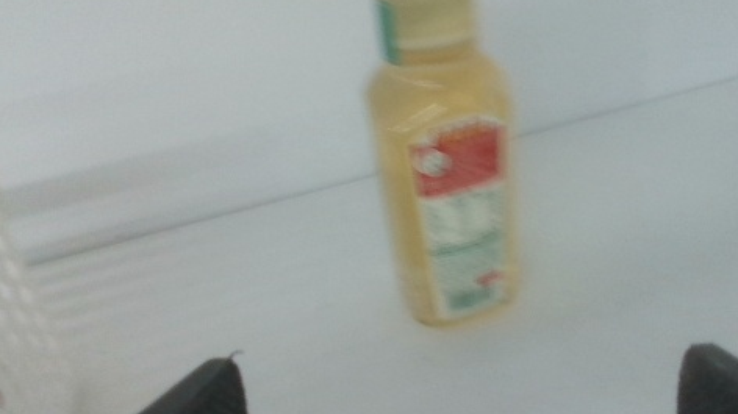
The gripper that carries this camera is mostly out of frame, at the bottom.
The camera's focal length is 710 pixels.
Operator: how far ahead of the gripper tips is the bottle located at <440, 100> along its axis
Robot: 7.6 inches
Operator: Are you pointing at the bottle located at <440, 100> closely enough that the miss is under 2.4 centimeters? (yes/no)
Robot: yes
